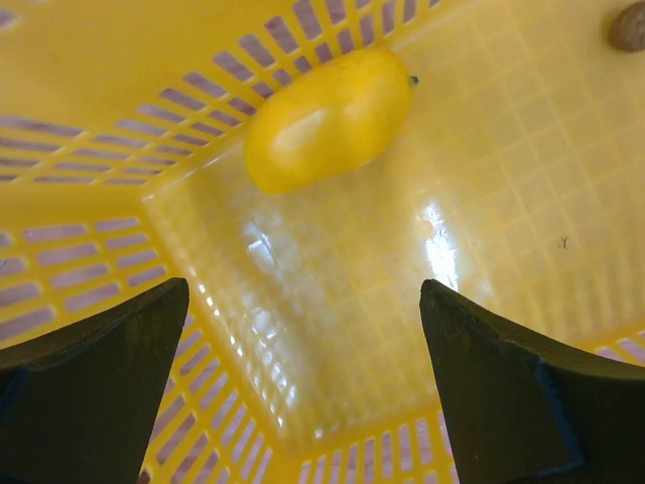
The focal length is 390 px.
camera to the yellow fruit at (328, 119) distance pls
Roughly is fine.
Roughly 9 in from the viewpoint.
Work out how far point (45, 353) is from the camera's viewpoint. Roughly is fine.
About 3 in.
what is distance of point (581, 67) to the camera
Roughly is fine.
10 in from the camera.
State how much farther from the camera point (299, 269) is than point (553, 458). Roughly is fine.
Around 9 in, I think.
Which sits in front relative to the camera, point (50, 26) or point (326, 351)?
Point (50, 26) sits closer.
